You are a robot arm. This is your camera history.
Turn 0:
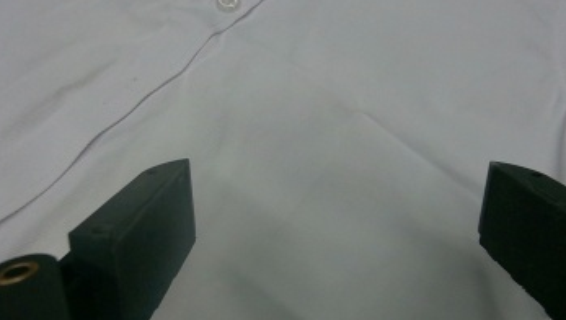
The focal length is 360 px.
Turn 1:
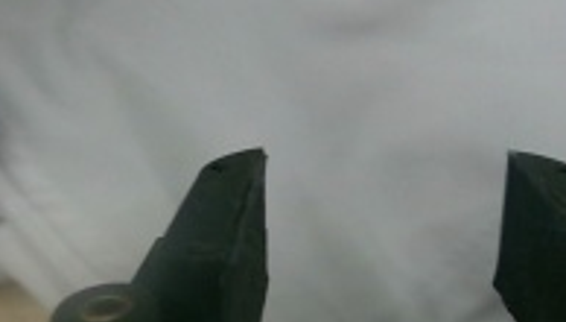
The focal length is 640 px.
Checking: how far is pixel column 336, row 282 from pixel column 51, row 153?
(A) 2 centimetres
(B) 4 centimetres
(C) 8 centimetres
(C) 8 centimetres

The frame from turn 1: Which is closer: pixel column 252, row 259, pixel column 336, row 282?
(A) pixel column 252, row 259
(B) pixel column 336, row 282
(A) pixel column 252, row 259

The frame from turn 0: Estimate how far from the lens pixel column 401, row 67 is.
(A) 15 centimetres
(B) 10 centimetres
(A) 15 centimetres

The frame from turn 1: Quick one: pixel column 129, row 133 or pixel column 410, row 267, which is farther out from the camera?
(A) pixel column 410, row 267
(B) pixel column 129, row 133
(B) pixel column 129, row 133

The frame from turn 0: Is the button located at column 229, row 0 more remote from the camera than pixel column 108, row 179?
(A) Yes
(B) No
(A) Yes

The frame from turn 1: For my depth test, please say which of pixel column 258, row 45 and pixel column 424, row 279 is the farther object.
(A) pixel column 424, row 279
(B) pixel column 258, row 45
(B) pixel column 258, row 45

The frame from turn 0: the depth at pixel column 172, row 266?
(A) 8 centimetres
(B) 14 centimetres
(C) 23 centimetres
(A) 8 centimetres

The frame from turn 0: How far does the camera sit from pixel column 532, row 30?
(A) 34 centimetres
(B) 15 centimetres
(B) 15 centimetres

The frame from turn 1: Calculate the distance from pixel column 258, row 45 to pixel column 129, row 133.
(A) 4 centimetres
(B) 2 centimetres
(A) 4 centimetres

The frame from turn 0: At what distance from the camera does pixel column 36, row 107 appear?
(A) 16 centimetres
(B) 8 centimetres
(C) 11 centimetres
(A) 16 centimetres

